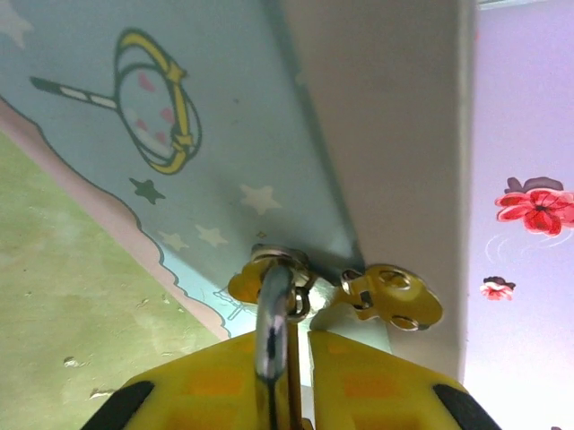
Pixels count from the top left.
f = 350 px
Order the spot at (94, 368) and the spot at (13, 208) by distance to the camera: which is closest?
The spot at (13, 208) sits closer.

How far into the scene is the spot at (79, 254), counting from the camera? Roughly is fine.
Roughly 10 centimetres from the viewpoint.

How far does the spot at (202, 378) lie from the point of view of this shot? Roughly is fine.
7 centimetres.

